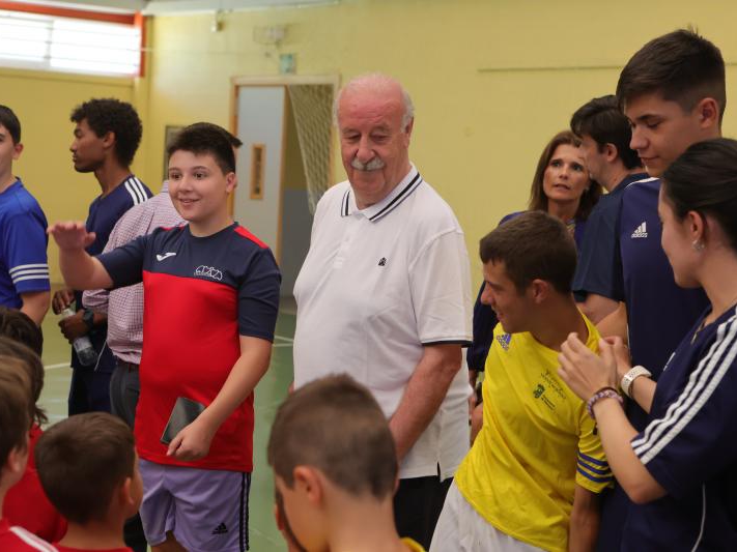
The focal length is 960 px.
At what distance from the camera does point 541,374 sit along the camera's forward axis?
8.05 ft

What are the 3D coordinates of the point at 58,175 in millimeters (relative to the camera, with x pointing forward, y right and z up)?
(12724, -4142, 1344)

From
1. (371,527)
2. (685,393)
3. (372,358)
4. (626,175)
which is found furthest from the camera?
(626,175)

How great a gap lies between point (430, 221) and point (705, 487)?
111 centimetres

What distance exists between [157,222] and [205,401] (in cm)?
113

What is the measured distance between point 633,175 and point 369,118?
1.27 meters

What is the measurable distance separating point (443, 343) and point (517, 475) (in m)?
0.42

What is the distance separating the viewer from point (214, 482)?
10.2 feet

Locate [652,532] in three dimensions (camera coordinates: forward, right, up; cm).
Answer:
(201, 59, -54)

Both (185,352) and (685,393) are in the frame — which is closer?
(685,393)

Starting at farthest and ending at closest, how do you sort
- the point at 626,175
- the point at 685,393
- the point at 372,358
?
1. the point at 626,175
2. the point at 372,358
3. the point at 685,393

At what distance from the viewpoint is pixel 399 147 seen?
2.78m

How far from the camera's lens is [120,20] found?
1307 centimetres

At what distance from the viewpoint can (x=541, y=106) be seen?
8.85 meters

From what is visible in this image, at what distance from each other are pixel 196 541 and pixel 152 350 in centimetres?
63

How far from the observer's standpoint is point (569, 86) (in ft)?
28.3

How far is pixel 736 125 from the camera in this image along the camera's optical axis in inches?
299

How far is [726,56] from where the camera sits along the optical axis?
24.9 feet

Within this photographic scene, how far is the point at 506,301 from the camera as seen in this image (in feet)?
8.19

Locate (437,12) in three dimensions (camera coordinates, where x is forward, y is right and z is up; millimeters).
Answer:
(9797, 712, 2698)

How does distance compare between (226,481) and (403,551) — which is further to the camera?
(226,481)

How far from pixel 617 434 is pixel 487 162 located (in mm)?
7553

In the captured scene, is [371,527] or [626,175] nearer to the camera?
[371,527]
